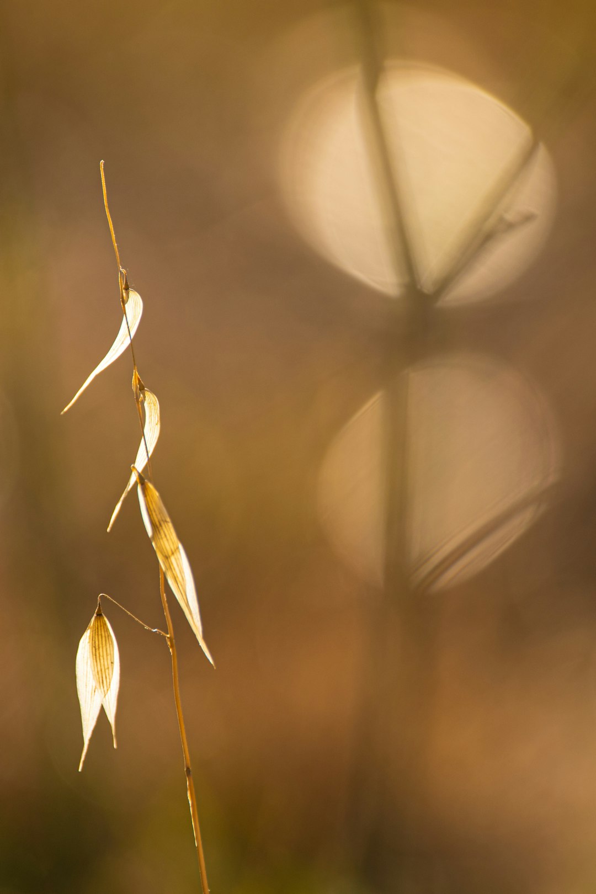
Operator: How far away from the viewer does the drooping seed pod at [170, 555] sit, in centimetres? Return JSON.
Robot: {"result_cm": 7.3}
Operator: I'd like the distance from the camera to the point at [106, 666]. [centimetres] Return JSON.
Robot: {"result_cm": 8.3}
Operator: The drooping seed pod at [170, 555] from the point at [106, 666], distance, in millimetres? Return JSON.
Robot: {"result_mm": 20}
